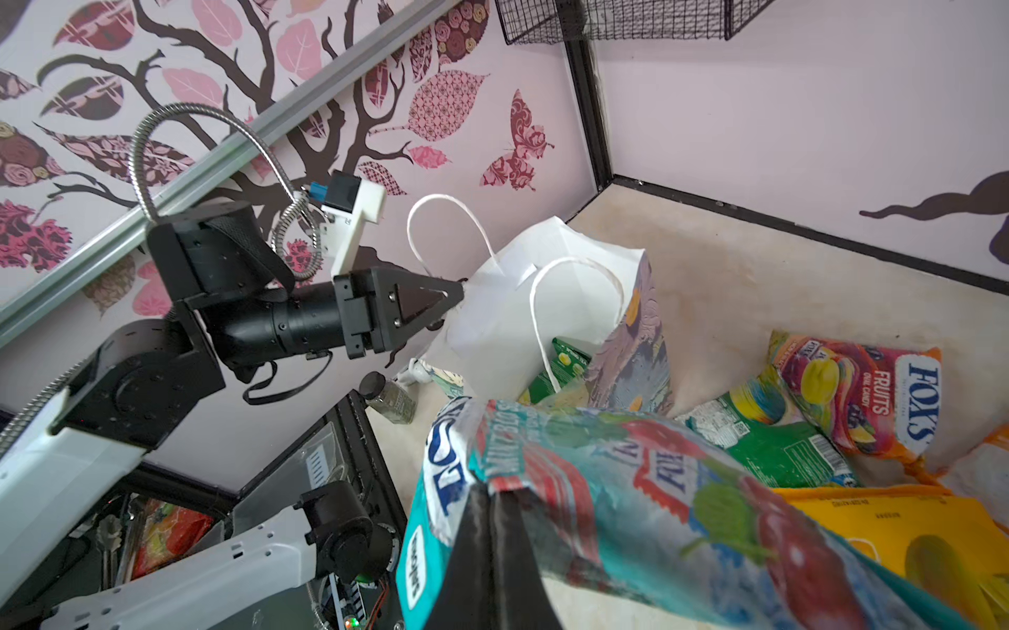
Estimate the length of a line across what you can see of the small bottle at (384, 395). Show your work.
Real span ≈ 11.2 cm
Opposite edges: (362, 379), (413, 417)
Span in pixels = √((413 − 362)² + (417 − 379)²) = 64 px
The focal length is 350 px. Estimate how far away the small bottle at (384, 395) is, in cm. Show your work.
Depth = focal length × real span / span in pixels = 350 × 11.2 / 64 = 61.2 cm
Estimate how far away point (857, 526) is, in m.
0.291
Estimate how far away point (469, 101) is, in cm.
62.7
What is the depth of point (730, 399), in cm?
40.9
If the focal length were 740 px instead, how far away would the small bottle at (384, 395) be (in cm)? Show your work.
Depth = focal length × real span / span in pixels = 740 × 11.2 / 64 = 129.5 cm
